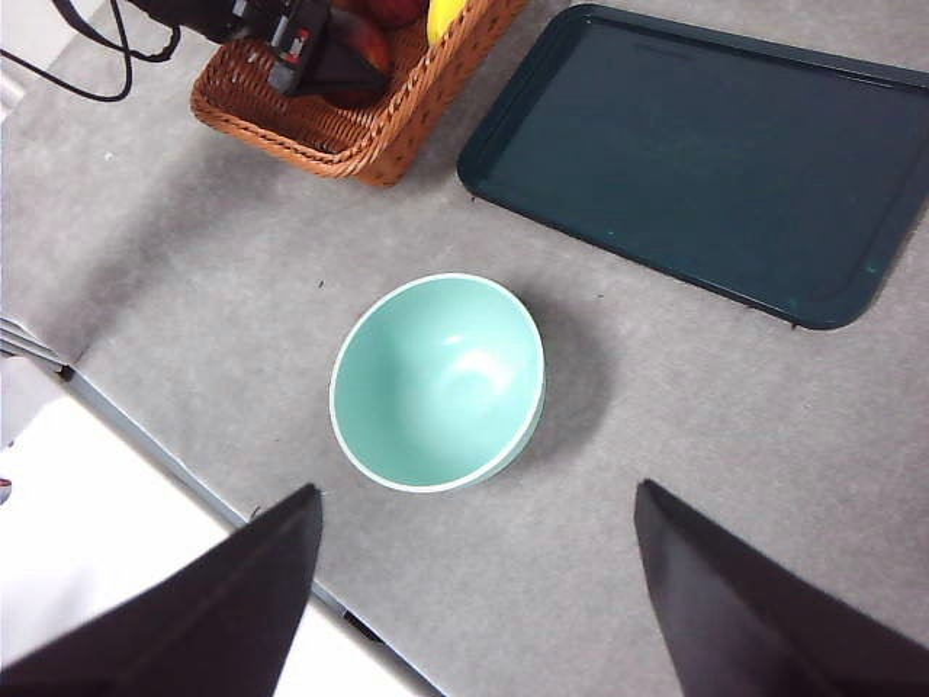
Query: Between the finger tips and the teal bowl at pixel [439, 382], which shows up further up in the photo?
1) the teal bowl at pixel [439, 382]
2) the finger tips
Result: 1)
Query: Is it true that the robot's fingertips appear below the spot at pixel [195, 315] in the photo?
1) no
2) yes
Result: 2)
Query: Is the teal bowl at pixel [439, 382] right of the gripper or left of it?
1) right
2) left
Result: 2)
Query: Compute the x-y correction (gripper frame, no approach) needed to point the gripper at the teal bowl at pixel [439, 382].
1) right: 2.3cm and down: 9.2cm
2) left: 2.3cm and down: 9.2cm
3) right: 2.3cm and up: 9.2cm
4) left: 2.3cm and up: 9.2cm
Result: 2)
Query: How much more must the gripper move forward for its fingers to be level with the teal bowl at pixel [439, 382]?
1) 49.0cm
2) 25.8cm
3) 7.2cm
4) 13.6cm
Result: 2)
